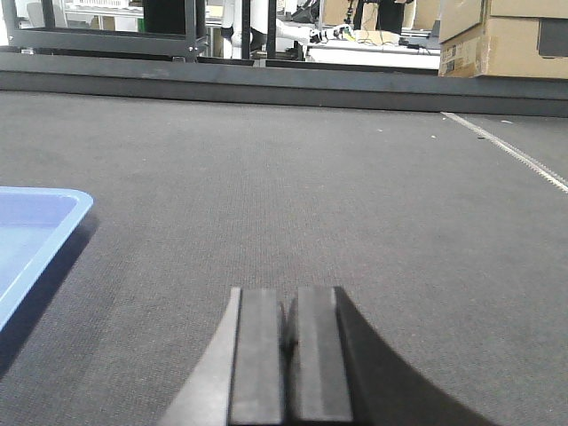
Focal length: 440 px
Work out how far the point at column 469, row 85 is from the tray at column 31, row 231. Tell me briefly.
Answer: That's roughly 0.970 m.
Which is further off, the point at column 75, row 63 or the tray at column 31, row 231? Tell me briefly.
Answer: The point at column 75, row 63 sits farther back.
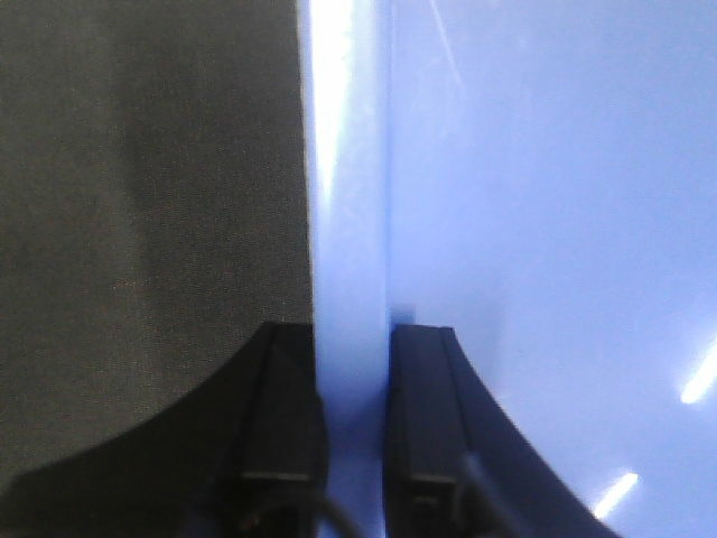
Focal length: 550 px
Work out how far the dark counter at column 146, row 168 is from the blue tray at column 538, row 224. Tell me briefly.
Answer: That's roughly 0.226 m.
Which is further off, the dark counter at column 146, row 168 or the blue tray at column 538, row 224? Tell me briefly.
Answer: The dark counter sits farther back.
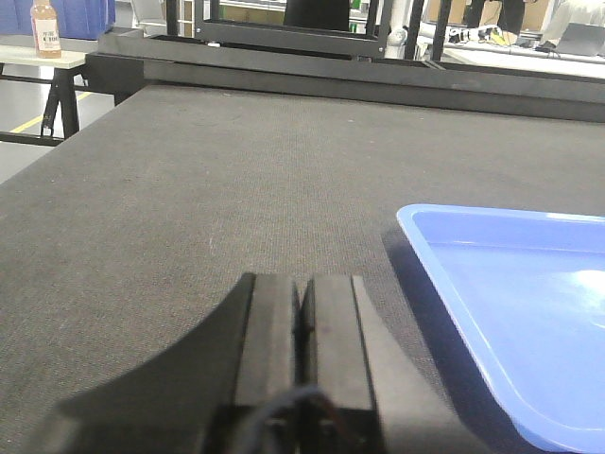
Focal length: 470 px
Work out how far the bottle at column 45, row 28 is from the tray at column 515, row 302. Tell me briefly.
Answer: That's roughly 1.372 m.
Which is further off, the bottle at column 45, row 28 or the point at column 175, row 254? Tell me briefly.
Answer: The bottle at column 45, row 28 sits farther back.
